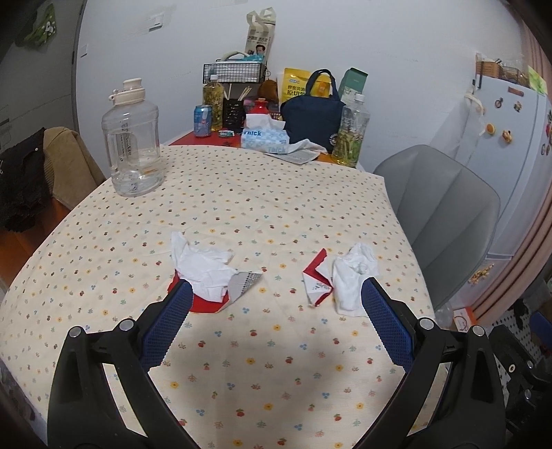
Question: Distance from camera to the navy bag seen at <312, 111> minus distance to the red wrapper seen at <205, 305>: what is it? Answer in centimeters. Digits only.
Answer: 40.7

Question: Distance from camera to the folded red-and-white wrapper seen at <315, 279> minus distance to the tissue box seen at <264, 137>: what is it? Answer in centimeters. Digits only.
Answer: -31.3

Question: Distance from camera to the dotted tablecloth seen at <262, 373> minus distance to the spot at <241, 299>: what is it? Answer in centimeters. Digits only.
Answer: -6.5

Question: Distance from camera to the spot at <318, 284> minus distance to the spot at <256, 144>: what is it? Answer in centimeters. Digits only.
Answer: -31.7

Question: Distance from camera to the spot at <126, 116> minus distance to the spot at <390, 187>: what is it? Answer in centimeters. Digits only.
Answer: -36.7

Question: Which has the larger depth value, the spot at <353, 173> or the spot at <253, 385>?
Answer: spot at <353, 173>

